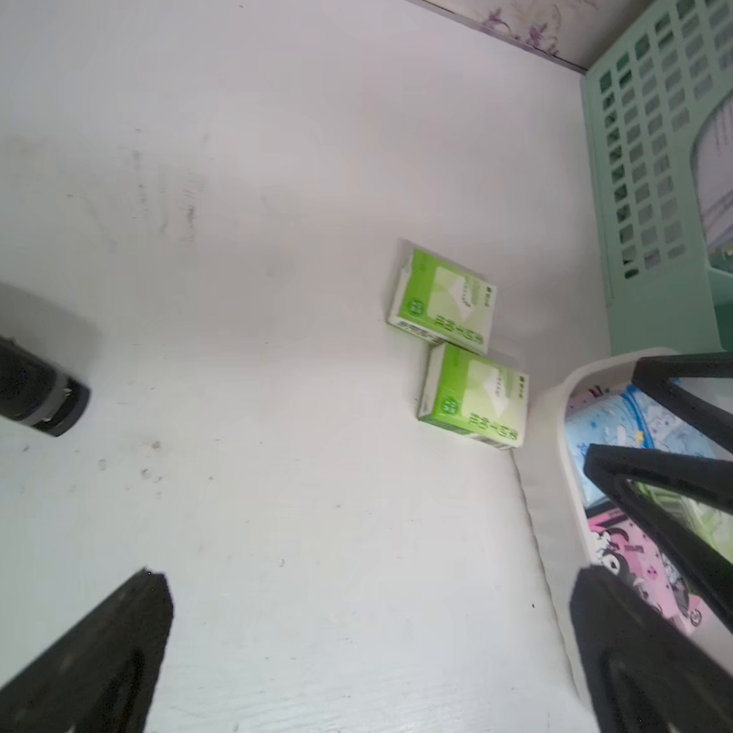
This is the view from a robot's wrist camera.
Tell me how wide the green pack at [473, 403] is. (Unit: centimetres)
It's about 5.4 centimetres across.
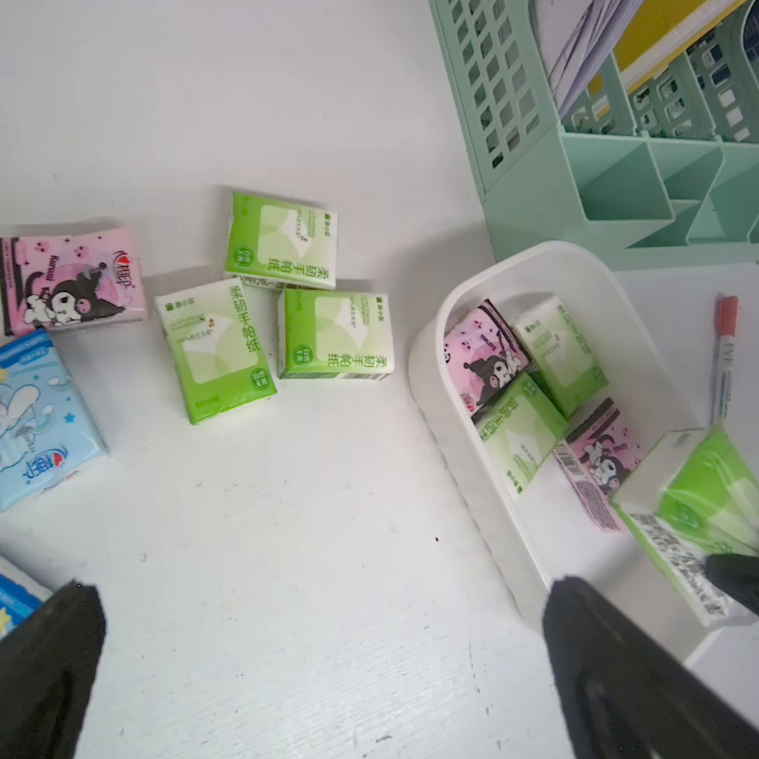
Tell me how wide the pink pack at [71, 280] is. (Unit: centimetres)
It's about 4.9 centimetres across.
